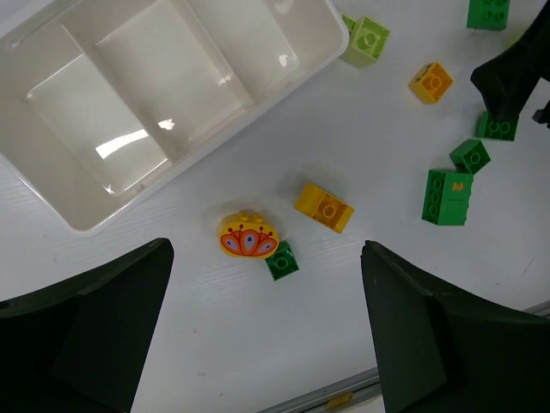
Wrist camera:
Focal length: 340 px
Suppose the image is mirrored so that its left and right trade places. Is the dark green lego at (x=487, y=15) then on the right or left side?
left

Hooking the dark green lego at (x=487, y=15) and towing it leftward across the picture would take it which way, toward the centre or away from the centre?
toward the centre

